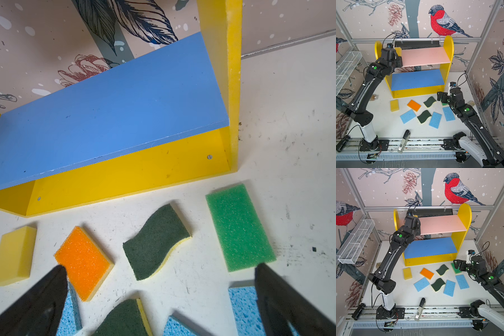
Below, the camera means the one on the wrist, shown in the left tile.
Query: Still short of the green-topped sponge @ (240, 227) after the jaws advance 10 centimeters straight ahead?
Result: Yes.
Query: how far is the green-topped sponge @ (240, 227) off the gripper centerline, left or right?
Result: Right 12.6 centimeters.
